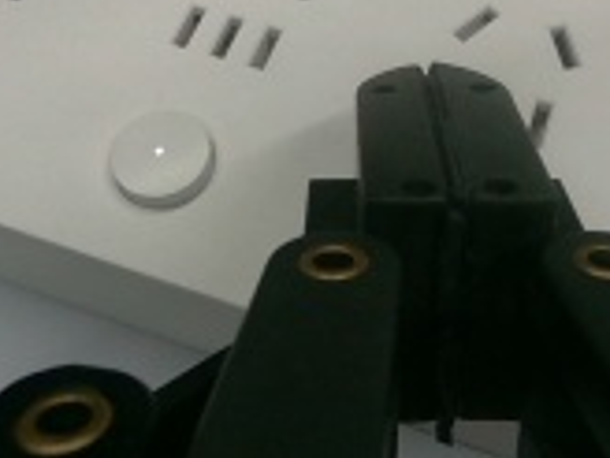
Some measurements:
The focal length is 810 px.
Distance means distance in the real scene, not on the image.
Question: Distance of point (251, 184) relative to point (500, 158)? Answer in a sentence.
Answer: I get 0.039 m.

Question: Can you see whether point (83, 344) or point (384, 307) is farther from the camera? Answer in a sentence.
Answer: Point (83, 344) is further.

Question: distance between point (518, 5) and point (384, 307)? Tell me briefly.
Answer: Best guess: 0.070 m.

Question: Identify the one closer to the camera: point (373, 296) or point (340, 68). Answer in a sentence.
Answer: It looks like point (373, 296) is nearer.

